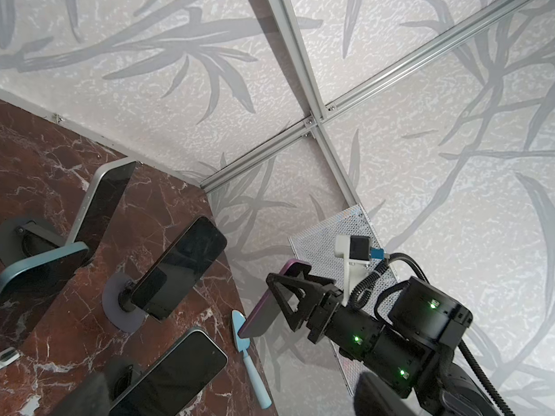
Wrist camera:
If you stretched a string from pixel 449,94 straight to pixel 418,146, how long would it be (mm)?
About 132 mm.
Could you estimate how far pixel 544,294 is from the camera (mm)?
About 688 mm.
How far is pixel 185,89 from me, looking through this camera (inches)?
About 22.6 in.
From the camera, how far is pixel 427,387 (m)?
About 0.376 m.
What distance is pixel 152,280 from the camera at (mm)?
About 380 mm.
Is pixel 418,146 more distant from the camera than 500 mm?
Yes.
